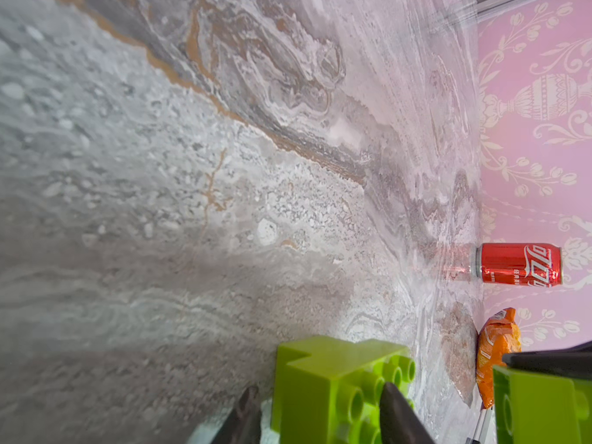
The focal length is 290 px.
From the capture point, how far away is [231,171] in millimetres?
109

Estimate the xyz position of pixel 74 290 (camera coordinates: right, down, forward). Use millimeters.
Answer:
(-51, 15, 74)

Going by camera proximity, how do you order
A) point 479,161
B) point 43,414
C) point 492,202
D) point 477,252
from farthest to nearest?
1. point 492,202
2. point 479,161
3. point 477,252
4. point 43,414

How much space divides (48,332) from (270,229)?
7.1 cm

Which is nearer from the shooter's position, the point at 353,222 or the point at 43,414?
the point at 43,414

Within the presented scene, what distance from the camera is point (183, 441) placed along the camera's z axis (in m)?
0.091

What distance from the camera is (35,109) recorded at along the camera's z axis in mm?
71

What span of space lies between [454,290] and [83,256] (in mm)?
388

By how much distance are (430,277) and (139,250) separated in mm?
271

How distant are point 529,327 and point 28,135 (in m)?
0.752

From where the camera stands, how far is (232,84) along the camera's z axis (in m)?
0.111

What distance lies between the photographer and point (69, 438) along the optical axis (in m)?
0.071

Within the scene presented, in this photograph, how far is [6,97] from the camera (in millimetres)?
67

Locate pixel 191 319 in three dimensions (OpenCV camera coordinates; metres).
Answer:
(-0.032, 0.029, 0.095)

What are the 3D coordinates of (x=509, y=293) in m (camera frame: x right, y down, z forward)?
(0.449, 0.140, 0.571)

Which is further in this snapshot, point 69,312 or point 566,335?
point 566,335

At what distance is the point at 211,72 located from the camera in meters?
0.104

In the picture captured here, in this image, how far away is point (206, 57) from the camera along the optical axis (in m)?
0.103

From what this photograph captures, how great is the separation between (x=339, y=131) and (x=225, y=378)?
0.125 meters

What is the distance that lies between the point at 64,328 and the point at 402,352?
11.4 cm

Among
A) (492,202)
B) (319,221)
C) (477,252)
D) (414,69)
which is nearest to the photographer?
(319,221)

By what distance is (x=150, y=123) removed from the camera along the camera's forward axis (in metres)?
0.089

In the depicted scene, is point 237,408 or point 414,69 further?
point 414,69
